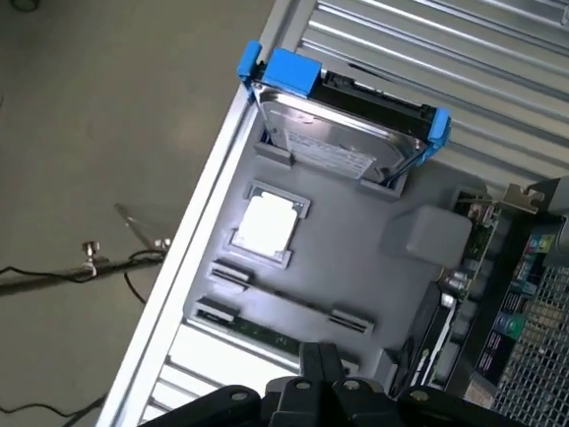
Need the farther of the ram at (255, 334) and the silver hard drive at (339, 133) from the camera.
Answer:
Between the ram at (255, 334) and the silver hard drive at (339, 133), the greater distance from the camera belongs to the ram.
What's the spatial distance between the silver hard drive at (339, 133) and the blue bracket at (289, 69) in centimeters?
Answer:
The estimated distance from the blue bracket at (289, 69) to the silver hard drive at (339, 133) is 4.5cm.
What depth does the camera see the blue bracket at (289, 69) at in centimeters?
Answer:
In this image, the depth of the blue bracket at (289, 69) is roughly 19.7cm.
